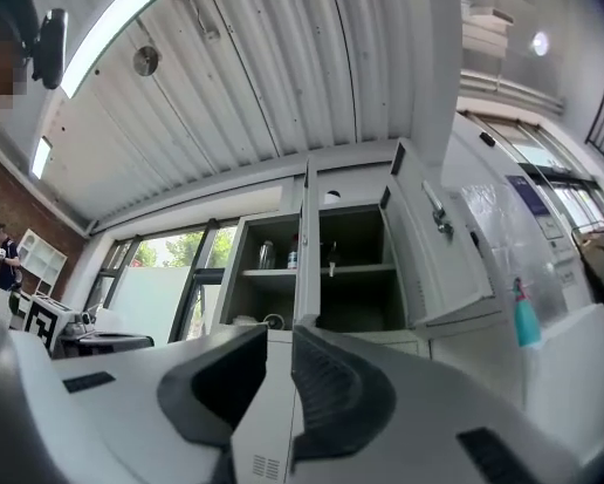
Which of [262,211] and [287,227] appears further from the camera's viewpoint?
[262,211]

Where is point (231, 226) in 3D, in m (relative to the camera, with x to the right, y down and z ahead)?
(-0.790, -0.171, 1.873)

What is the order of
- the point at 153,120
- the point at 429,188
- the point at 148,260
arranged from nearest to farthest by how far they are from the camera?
the point at 429,188
the point at 153,120
the point at 148,260

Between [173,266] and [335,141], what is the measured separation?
2160mm

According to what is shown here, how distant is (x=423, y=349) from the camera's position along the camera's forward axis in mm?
345

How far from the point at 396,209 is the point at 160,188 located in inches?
100.08

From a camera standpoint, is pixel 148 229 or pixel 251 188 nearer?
pixel 251 188

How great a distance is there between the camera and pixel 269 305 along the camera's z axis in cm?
78.6

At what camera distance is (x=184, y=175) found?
1687mm

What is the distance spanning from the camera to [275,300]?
802 mm

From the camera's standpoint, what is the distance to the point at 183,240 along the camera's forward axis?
77.12 inches

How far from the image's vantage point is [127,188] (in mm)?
1740

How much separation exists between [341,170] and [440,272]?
4.474 feet

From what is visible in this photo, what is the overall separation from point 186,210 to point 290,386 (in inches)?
80.01

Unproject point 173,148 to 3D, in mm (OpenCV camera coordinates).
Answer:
(-1276, -963, 1386)

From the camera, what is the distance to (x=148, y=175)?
5.309 feet

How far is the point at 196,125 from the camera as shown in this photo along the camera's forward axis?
124.1 cm

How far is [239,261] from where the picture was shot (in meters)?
0.638

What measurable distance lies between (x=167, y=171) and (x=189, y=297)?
4.770 feet

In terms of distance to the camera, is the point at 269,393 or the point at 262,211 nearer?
the point at 269,393

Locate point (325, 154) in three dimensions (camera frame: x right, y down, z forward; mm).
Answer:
(219, -757, 1443)

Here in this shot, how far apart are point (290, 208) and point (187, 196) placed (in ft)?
4.205

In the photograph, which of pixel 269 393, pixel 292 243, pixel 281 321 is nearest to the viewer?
pixel 269 393
